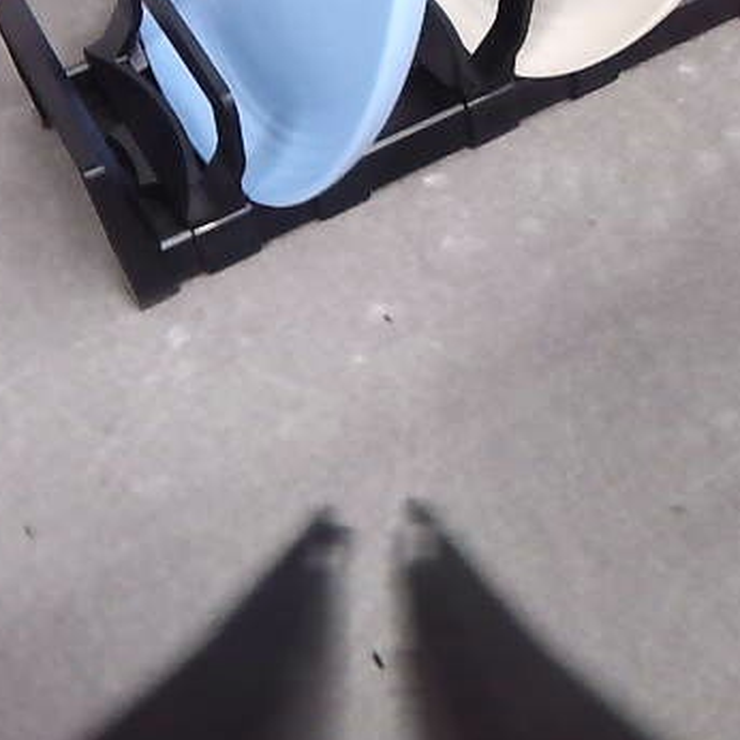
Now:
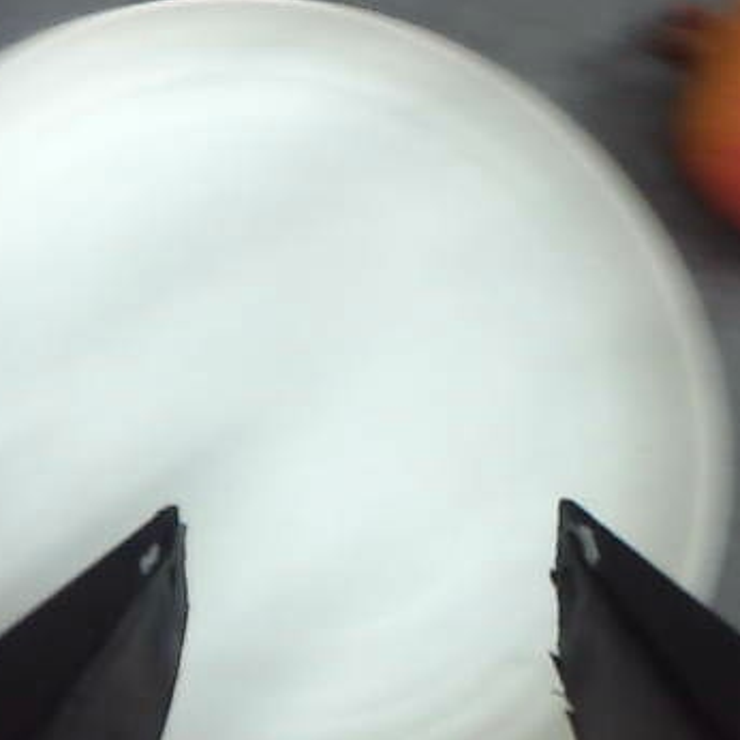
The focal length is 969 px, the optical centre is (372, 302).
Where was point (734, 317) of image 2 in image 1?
out of view
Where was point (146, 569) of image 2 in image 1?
on the gripper
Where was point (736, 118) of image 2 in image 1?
out of view
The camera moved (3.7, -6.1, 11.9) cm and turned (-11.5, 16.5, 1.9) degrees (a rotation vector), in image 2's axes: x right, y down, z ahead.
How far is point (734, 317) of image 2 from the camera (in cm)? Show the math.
Match in image 1: out of view, so can't triangulate
Estimated depth ≈ 28.3 cm
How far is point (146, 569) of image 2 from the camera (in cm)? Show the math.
Match in image 1: it moves with the camera, so can't triangulate
Estimated depth ≈ 10.4 cm
